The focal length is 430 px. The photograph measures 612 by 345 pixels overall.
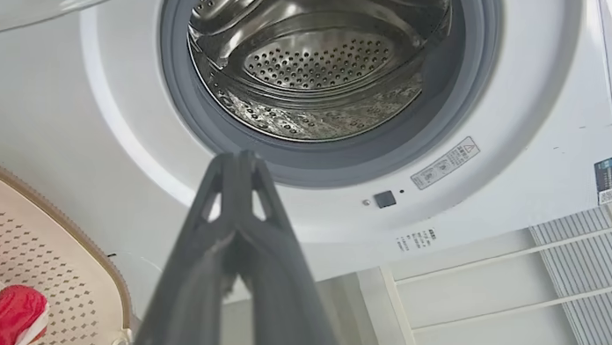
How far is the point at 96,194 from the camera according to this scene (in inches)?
21.68

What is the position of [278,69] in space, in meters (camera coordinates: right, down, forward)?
(-0.057, -0.207, 0.863)

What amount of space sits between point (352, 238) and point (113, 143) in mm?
328

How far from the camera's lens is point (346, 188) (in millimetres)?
567

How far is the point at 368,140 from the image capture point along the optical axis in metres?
0.553

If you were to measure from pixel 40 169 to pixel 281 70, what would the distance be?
494mm

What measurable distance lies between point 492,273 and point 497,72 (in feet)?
5.661

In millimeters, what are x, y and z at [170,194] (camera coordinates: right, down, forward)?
(-176, 29, 549)

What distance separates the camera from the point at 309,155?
57.0 centimetres

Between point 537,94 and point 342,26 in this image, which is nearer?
point 537,94

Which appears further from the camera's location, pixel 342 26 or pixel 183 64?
pixel 342 26

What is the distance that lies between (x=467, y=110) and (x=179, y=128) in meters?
0.325

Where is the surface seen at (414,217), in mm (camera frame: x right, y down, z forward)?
(134, 56, 576)

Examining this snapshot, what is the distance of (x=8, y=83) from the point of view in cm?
44.8

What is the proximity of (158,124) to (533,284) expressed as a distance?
1900 mm

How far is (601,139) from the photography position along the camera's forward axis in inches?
19.71

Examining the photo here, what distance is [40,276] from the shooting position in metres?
0.531

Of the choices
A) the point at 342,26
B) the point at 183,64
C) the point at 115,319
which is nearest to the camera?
the point at 183,64

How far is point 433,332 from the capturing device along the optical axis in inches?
81.58

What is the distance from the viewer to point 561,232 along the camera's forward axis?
6.285 ft

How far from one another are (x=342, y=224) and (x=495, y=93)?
24.3cm

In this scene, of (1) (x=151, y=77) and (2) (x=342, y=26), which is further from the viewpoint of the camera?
(2) (x=342, y=26)

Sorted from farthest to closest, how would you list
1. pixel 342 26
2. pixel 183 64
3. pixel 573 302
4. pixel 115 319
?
pixel 573 302
pixel 342 26
pixel 115 319
pixel 183 64
